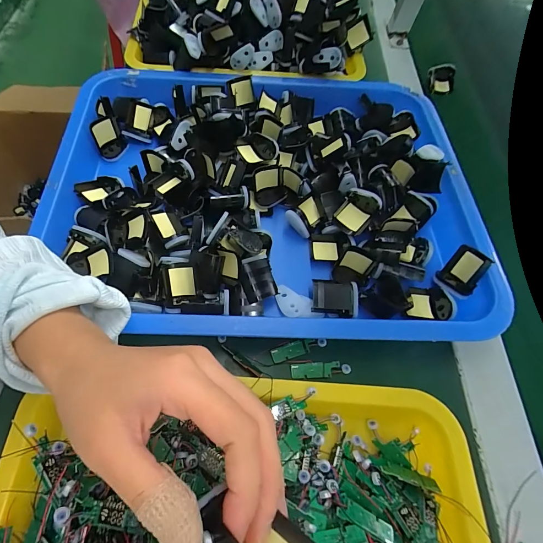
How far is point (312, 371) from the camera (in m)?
0.275
